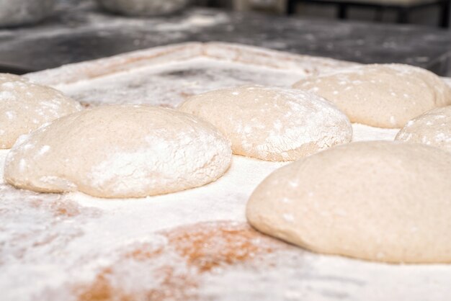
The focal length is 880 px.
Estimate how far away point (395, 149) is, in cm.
91.1
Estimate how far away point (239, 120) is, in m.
1.050
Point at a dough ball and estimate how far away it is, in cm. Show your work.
Location: (272, 120)
Edges: (179, 107), (351, 133)
Size in the image = √((351 - 179)² + (133 - 107)²) = 174 px
Real size ≈ 20.8 cm
Depth = focal length × real size / size in the image = 880 × 20.8 / 174 = 105.2 cm
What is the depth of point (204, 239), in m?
0.869
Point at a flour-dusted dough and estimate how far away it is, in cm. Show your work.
Location: (119, 153)
Edges: (6, 159), (229, 146)
Size in the image = √((229 - 6)² + (159 - 146)²) = 223 px
Real size ≈ 24.3 cm
Depth = focal length × real size / size in the image = 880 × 24.3 / 223 = 95.9 cm
